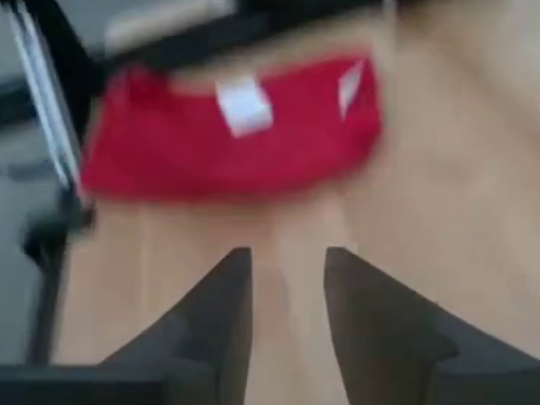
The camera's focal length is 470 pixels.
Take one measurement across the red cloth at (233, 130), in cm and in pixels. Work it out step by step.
Physical size ≈ 22.7 cm
Endpoints: (90, 139), (379, 122)
Size in the image = √((379 - 90)² + (139 - 122)²) = 289 px
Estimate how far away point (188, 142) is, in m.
0.359
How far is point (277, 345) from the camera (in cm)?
25.1
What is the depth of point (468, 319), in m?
0.232
